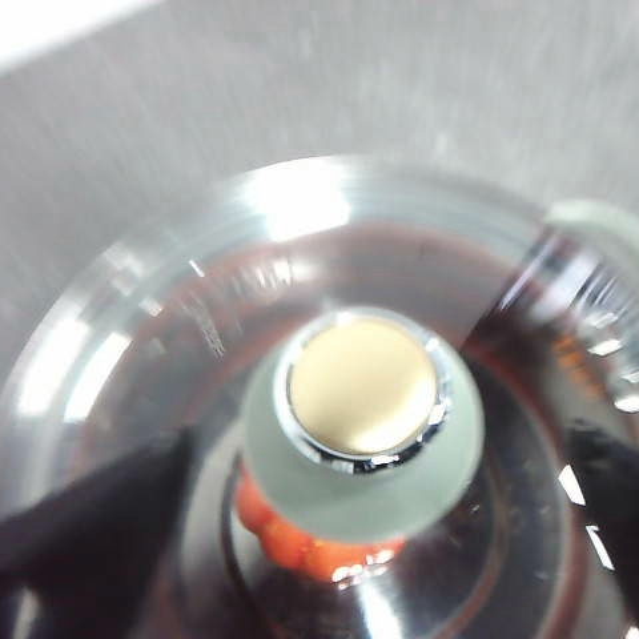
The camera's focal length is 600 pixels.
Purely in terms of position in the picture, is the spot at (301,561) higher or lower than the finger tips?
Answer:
lower
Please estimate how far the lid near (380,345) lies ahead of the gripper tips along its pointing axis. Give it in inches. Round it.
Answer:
2 in
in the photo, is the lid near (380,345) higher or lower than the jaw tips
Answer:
higher
